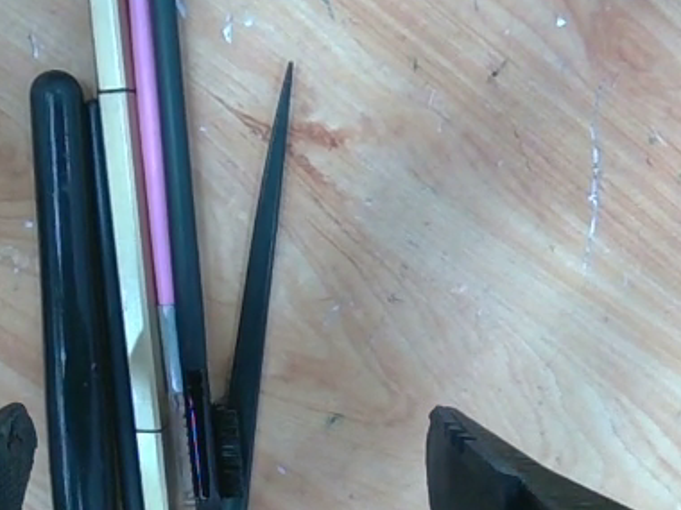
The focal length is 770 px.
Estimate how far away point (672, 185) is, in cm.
17.9
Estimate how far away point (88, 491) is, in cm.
17.9
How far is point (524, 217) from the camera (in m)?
0.178
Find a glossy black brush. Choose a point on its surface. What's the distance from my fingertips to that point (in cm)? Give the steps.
Where the fingertips would meet: pixel (230, 428), depth ≈ 14.9 cm
Glossy black brush: pixel (81, 430), depth ≈ 17.5 cm
Forward = object depth - fingertip depth = 17.5 - 14.9 = 2.6 cm
Right of the fingertips ≈ -3.5 cm
Down from the fingertips ≈ 0.4 cm
Total distance = sqrt(forward^2 + right^2 + down^2) = sqrt(2.6^2 + (-3.5)^2 + 0.4^2) = 4.4 cm
